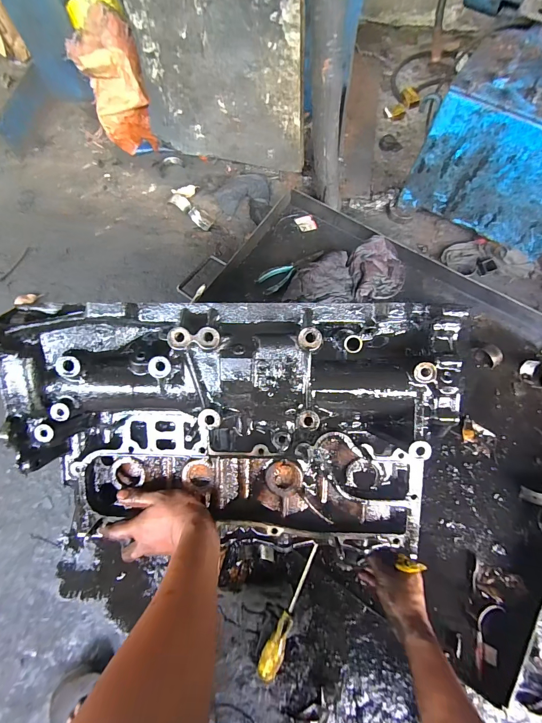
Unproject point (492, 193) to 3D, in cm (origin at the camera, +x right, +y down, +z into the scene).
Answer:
(47.5, -36.2, 74.8)

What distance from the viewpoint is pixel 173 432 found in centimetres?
42.6

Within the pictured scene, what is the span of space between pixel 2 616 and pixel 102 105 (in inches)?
49.49

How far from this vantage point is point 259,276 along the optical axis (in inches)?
31.54

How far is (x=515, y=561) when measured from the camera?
2.058 ft

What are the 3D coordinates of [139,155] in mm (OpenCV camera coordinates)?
(-395, -611, 981)

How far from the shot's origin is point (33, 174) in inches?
36.55

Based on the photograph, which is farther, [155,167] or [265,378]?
[155,167]

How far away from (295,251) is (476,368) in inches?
19.47

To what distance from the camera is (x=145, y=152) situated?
98.1 centimetres

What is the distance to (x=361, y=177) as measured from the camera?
93.4cm

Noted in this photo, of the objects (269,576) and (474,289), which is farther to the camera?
(474,289)

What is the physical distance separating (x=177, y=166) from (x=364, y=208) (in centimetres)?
53.8

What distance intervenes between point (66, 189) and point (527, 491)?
4.318ft

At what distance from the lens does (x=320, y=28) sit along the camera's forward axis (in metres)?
0.577

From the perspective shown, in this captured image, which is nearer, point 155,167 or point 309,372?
point 309,372

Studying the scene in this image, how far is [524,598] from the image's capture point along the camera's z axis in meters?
0.596

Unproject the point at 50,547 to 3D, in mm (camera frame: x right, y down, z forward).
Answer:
(-430, 360, 635)

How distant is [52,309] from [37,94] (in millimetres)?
1066

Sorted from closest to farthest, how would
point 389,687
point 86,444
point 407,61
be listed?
1. point 86,444
2. point 389,687
3. point 407,61

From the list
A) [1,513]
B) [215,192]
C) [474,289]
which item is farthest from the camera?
[215,192]

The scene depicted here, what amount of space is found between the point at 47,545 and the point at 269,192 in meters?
0.971

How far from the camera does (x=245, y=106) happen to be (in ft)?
2.637
